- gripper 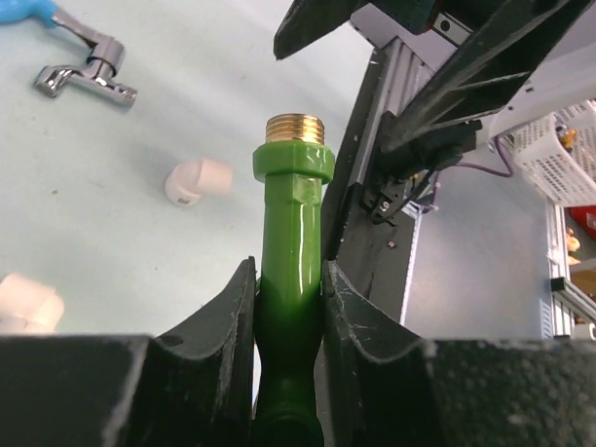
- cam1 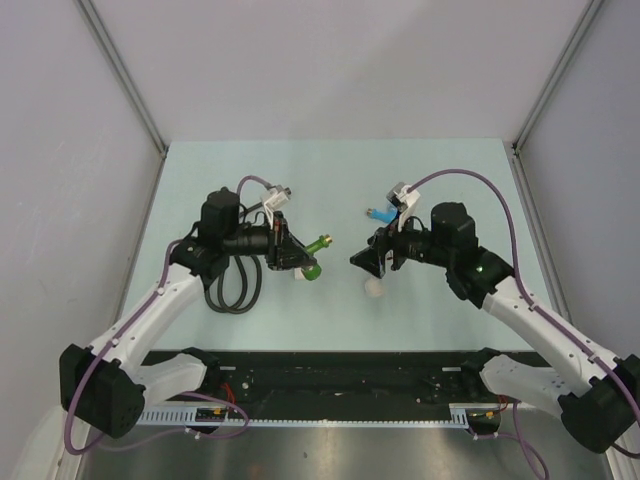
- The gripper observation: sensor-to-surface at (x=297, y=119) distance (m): 0.123
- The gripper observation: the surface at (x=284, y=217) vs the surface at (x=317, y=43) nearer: surface at (x=284, y=217)
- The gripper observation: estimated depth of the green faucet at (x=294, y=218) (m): 0.120
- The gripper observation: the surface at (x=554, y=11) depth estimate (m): 0.148
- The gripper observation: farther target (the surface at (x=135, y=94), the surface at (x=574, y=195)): surface at (x=574, y=195)
